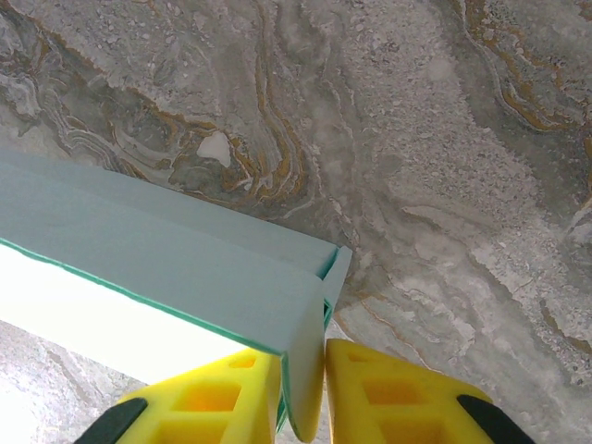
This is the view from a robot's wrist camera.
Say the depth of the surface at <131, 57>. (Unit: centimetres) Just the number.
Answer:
21.7
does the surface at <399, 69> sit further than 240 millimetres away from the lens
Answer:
No
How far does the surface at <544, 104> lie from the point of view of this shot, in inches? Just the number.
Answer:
6.9
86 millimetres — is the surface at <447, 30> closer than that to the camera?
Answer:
No
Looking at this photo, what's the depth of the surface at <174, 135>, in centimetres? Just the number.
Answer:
21.2
